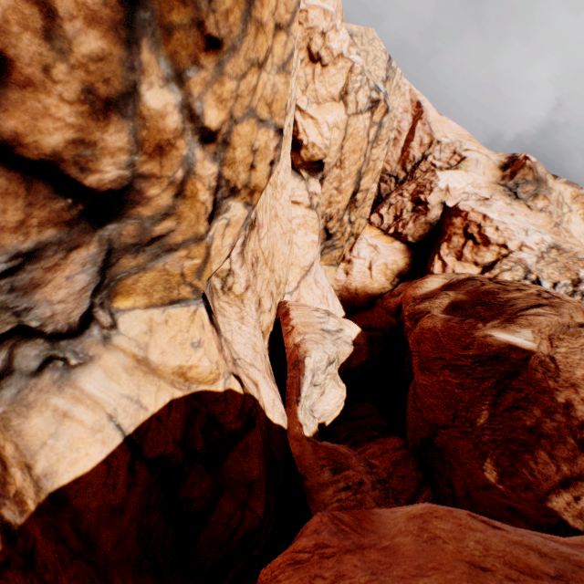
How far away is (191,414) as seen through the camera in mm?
8883

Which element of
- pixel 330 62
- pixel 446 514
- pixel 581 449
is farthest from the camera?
pixel 330 62

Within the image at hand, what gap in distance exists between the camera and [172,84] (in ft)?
16.3

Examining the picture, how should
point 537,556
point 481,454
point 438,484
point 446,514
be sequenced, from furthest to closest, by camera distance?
point 438,484 → point 481,454 → point 446,514 → point 537,556

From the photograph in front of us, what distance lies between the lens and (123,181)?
18.1 ft

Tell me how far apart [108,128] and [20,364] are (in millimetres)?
5324

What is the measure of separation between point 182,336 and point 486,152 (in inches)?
1947

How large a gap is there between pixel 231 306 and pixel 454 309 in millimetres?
13583

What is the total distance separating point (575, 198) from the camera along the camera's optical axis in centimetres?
3662

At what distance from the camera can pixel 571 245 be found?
1128 inches

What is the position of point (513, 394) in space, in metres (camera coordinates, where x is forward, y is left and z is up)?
(12.19, -9.24, -4.28)

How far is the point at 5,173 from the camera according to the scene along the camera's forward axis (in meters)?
4.02

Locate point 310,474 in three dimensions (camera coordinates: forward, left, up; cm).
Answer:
(1116, -71, -699)

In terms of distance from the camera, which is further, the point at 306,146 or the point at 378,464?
the point at 306,146

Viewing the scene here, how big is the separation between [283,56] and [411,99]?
4622 centimetres

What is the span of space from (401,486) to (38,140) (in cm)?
2084

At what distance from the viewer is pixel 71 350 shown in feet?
22.9

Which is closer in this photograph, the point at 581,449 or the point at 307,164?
the point at 581,449

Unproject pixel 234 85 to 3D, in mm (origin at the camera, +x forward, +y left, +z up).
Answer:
(5953, 1181, 4214)

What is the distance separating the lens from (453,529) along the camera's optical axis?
17.8ft

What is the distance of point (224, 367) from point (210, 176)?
237 inches

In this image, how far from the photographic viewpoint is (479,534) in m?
5.29

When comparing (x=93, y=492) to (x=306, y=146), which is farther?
(x=306, y=146)
